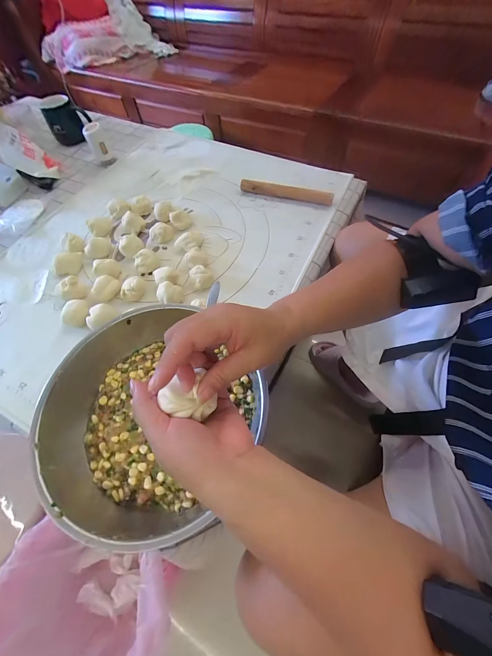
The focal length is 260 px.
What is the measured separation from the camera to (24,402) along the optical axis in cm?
38.8

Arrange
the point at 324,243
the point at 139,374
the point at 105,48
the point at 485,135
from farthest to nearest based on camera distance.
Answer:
the point at 105,48 > the point at 485,135 > the point at 324,243 > the point at 139,374

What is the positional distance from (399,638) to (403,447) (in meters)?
0.261

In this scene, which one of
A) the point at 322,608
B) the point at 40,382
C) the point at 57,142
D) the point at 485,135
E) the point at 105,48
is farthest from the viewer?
the point at 105,48

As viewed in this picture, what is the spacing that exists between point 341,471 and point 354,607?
64.5 centimetres

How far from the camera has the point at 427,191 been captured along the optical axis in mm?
1076

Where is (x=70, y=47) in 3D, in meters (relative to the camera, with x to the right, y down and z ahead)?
(-0.966, -1.543, 1.414)

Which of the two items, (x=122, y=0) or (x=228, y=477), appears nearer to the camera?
(x=228, y=477)

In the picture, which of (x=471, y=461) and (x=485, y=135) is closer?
(x=471, y=461)

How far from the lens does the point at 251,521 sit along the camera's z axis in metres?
0.180

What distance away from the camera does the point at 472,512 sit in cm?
26.0

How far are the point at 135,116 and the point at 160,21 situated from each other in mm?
618

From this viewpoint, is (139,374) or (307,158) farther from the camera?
(307,158)

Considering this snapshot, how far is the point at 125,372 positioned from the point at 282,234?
0.395m

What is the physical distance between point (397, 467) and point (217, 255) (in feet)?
1.495

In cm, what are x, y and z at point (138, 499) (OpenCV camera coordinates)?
(-12.2, 19.3, 29.0)

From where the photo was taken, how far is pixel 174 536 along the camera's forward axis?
0.788 feet

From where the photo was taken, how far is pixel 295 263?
19.48 inches

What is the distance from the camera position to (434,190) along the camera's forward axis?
106.6 cm

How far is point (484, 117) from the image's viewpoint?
0.979 metres

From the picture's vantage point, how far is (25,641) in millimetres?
427

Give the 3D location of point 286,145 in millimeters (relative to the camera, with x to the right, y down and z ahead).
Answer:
(194, -878, 1240)

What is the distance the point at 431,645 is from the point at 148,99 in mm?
1993
